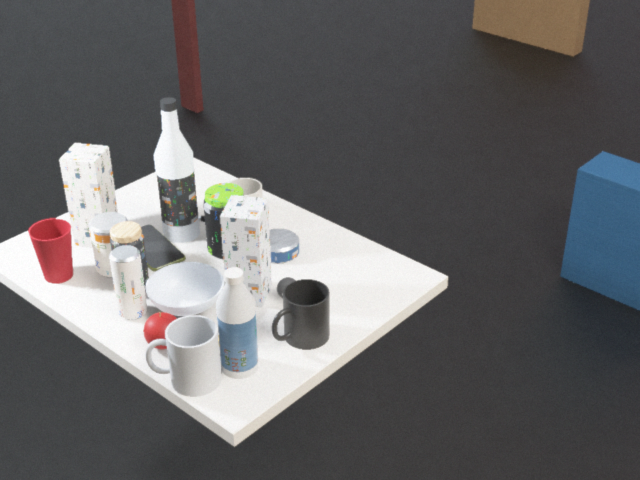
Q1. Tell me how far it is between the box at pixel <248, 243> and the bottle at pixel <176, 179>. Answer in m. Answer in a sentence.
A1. The vector from the box at pixel <248, 243> to the bottle at pixel <176, 179> has a length of 0.27 m.

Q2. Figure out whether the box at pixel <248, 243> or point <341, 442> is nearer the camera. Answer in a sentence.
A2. Of point <341, 442> and the box at pixel <248, 243>, the camera is closer to the box at pixel <248, 243>.

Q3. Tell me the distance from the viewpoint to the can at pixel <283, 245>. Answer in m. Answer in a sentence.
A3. In this image, the depth of the can at pixel <283, 245> is roughly 1.83 m.

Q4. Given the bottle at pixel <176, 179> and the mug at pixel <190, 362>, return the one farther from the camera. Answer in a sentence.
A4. Between the bottle at pixel <176, 179> and the mug at pixel <190, 362>, the greater distance from the camera belongs to the bottle.

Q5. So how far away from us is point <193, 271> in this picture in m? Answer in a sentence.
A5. The distance from the camera to point <193, 271> is 1.77 m.

